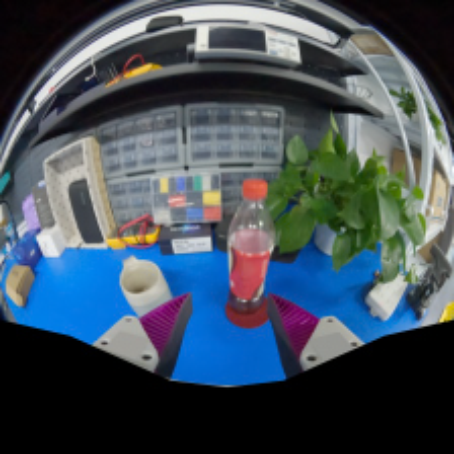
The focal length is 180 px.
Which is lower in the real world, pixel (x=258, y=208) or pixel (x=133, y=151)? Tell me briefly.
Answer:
Pixel (x=258, y=208) is lower.
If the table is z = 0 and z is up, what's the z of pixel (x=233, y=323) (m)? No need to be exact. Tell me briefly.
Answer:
Its height is 0.00 m.
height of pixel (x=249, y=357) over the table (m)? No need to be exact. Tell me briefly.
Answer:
It's 0.00 m up.
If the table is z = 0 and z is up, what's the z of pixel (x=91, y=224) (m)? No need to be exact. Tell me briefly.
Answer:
It's 0.10 m up.
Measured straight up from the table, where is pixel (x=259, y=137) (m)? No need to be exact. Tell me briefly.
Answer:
Its height is 0.28 m.
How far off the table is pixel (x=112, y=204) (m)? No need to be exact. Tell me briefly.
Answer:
Its height is 0.12 m.
